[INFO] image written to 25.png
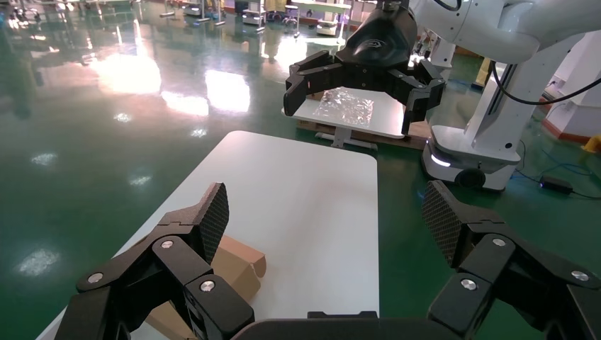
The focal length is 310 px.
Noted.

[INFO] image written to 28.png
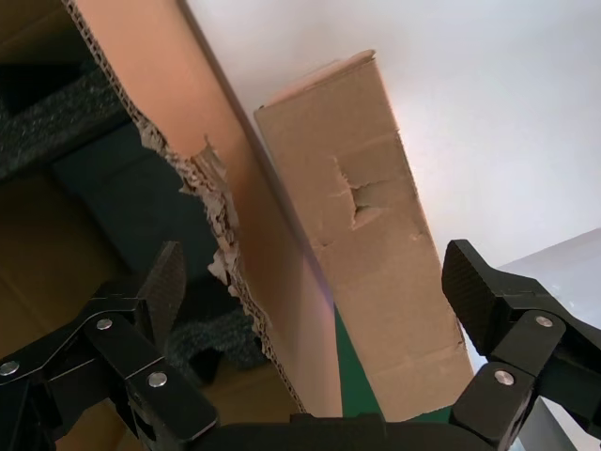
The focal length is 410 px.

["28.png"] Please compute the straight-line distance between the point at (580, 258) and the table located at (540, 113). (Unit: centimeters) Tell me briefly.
The point at (580, 258) and the table located at (540, 113) are 47.5cm apart.
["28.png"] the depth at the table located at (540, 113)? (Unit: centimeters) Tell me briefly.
The table located at (540, 113) lies at roughly 38.9cm from the camera.
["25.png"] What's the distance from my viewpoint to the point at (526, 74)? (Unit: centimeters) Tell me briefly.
The camera sees the point at (526, 74) at a depth of 77.9cm.
